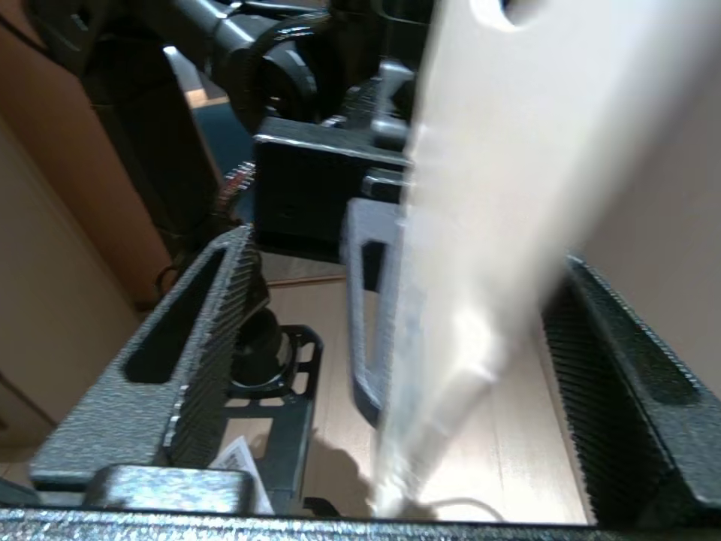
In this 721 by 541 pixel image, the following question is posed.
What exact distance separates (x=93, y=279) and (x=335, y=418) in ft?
2.33

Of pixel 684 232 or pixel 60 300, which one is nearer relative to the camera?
pixel 684 232

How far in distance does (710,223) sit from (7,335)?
1.18 m

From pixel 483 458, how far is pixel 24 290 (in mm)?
1039

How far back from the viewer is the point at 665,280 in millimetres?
483

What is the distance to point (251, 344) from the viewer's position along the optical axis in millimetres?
575

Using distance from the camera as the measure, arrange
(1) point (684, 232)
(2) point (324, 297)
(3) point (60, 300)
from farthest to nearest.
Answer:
(2) point (324, 297) > (3) point (60, 300) > (1) point (684, 232)

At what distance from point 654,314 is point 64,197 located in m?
1.22

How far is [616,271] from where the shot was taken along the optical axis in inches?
23.97

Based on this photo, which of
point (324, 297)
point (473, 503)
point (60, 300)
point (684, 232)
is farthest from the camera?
point (324, 297)

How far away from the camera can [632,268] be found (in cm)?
55.9

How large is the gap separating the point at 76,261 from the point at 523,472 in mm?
1127

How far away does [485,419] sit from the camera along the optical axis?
106.8 cm

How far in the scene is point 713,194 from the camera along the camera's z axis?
0.38m

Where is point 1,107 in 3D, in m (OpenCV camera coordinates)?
(-0.760, -0.343, 0.994)

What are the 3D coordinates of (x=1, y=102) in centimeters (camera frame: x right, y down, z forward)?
(-75.3, -35.2, 98.8)

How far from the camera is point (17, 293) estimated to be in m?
1.00

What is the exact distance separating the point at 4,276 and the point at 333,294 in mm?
774

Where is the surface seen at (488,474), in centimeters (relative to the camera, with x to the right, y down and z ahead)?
(25.6, 41.0, 97.7)

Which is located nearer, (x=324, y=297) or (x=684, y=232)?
(x=684, y=232)

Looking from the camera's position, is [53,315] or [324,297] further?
[324,297]

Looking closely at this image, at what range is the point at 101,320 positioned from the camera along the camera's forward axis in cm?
122.5

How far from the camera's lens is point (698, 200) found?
1.312ft
